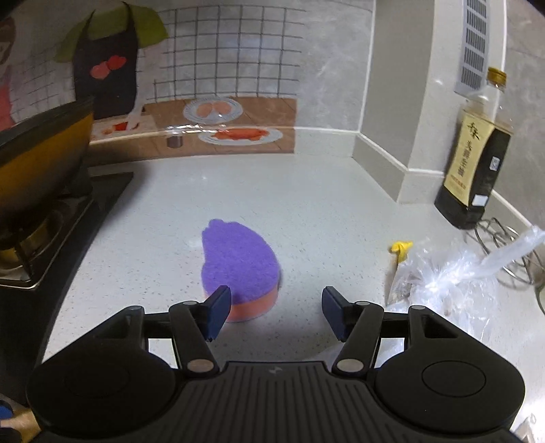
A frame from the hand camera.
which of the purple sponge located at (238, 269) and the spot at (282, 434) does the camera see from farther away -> The purple sponge located at (238, 269).
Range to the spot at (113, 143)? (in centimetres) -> 43.0 cm.
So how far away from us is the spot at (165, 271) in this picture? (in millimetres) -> 222 mm.
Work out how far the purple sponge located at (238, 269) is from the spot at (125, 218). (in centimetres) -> 20.5 cm.
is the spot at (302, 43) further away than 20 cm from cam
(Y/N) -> Y.
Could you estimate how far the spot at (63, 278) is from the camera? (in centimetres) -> 18.9 cm.
